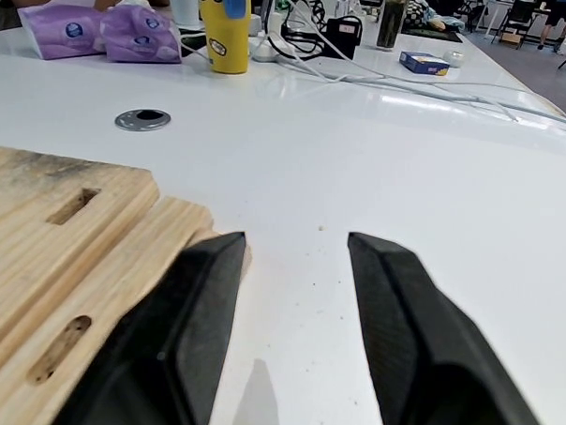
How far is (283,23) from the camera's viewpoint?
696 millimetres

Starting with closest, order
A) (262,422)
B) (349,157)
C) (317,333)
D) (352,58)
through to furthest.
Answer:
(262,422), (317,333), (349,157), (352,58)

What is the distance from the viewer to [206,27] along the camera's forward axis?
0.497 meters

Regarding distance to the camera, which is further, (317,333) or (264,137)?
(264,137)

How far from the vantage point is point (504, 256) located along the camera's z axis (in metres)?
0.208

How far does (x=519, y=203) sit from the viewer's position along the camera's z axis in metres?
0.265

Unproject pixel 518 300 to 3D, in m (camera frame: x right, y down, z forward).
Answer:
(0.152, 0.057, 0.177)

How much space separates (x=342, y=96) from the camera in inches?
18.66

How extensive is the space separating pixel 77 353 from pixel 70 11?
621 mm

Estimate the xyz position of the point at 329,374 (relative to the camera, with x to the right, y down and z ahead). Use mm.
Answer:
(23, 80, 135)

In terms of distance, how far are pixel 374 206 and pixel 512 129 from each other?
330 millimetres

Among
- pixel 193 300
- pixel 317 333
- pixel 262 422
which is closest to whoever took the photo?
pixel 193 300

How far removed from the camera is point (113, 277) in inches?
5.88

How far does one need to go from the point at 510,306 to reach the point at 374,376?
0.514 ft

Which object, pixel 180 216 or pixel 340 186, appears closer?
pixel 180 216

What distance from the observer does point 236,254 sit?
92 mm

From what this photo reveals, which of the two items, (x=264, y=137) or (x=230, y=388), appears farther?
(x=264, y=137)

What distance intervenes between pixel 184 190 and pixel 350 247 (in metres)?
0.181

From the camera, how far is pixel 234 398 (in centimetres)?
12.5

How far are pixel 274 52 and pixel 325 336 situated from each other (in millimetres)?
606

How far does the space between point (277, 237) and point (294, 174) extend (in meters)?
0.089

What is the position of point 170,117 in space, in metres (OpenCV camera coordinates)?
(-0.135, -0.113, 0.351)

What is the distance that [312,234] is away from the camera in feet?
0.699
